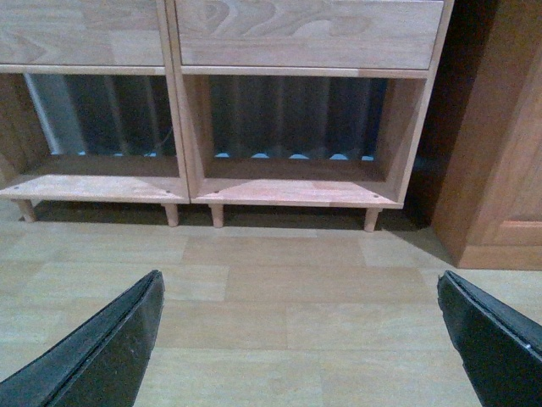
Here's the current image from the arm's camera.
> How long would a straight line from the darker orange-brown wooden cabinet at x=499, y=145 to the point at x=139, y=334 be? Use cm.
I get 87.1 cm.
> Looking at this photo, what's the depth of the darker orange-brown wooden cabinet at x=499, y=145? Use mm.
745 mm.
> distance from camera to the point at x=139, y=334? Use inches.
Maybe 3.4 in.
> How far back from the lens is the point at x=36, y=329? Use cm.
Looks like 71.4 cm.
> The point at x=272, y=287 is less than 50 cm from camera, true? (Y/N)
N
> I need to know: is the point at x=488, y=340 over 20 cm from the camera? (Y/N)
N
